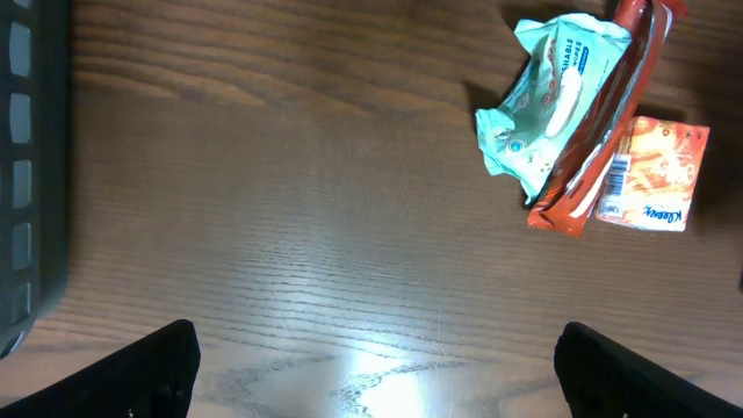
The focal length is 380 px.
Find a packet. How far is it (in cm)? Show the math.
Location: (654, 170)
Endpoints: (638, 228), (665, 121)
Size in the image = √((665 − 638)² + (228 − 121)²) = 110 px
Real size ≈ 7.2 cm
Distance = focal length × real size / size in the image = 380 × 7.2 / 110 = 24.9 cm
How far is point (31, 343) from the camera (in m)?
0.280
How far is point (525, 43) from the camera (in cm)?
23.8
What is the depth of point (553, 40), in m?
0.228
